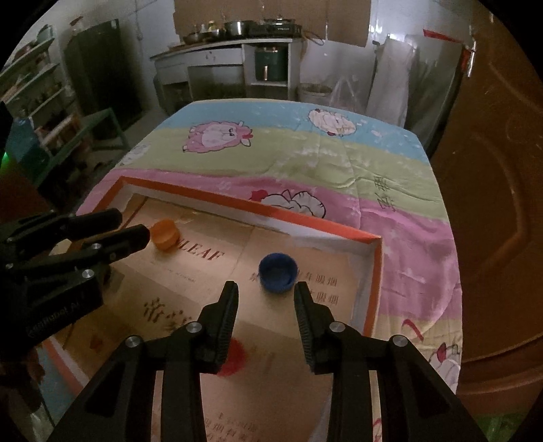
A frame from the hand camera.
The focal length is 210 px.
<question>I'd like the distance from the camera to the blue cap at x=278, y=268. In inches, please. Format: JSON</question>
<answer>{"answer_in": 6.4}</answer>
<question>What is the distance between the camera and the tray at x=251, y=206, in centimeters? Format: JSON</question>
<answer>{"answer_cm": 17.9}</answer>
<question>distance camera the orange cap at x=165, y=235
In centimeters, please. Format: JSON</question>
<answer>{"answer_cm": 18.5}</answer>
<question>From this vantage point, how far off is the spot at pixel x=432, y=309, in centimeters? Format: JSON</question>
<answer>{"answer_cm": 14.3}</answer>
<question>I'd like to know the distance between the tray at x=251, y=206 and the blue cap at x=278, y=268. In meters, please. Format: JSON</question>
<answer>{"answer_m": 0.058}</answer>
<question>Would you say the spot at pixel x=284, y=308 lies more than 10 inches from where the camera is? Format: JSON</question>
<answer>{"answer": false}</answer>
